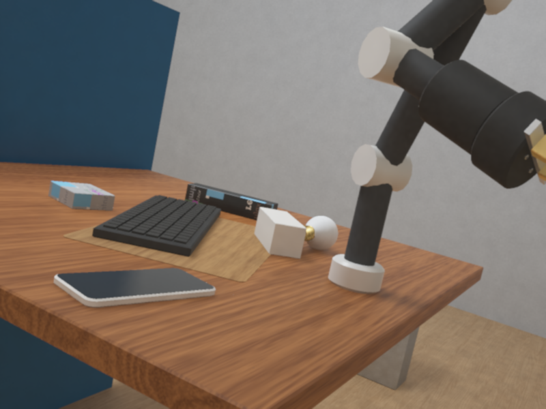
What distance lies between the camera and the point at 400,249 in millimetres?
1166

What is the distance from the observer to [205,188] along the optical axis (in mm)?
1168

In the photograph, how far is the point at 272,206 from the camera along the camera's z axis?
113.4 centimetres

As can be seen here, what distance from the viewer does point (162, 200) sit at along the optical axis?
3.450ft

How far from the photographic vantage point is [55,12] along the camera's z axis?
1215 mm

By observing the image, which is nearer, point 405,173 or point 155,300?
point 155,300

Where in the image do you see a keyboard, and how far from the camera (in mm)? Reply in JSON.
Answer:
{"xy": [161, 225], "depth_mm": 826}

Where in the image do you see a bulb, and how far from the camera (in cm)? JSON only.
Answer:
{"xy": [321, 232], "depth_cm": 94.9}

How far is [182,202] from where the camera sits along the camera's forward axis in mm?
1057

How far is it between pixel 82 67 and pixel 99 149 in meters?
0.205

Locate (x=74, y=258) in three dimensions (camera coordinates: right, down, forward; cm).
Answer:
(-22.2, 6.1, 64.2)

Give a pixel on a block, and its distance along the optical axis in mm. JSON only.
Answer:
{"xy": [280, 233], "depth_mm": 862}

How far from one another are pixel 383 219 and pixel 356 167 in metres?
0.078

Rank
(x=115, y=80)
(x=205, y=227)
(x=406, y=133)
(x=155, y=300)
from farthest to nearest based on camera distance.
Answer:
(x=115, y=80) > (x=205, y=227) > (x=406, y=133) > (x=155, y=300)

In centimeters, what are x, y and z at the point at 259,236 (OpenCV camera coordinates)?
(-2.3, 5.3, 95.4)

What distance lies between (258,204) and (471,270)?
1.401 ft

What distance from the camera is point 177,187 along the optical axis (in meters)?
1.375

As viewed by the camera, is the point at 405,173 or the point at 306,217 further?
the point at 306,217

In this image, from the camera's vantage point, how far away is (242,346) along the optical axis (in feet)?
1.623

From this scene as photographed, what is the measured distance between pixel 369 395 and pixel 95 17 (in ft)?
4.896

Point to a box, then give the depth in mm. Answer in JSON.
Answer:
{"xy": [81, 195], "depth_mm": 897}
